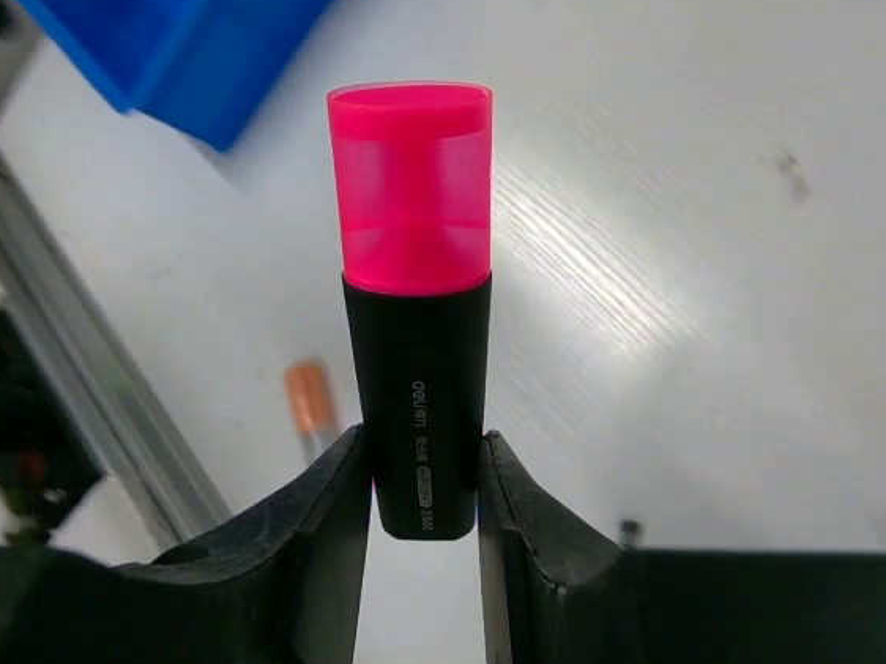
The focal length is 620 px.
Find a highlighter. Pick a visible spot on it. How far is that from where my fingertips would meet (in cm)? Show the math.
Where the fingertips would meet: at (424, 442), depth ≈ 14.9 cm
Highlighter: at (412, 142), depth ≈ 9.1 cm
Forward = object depth − fingertip depth = 9.1 − 14.9 = -5.8 cm
Right of the fingertips ≈ 0.0 cm
Down from the fingertips ≈ -5.2 cm
Distance = √(forward² + right² + down²) = √((-5.8)² + 0.0² + (-5.2)²) = 7.8 cm
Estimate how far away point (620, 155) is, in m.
0.33
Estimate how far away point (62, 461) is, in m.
0.49
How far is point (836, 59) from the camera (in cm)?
29.5
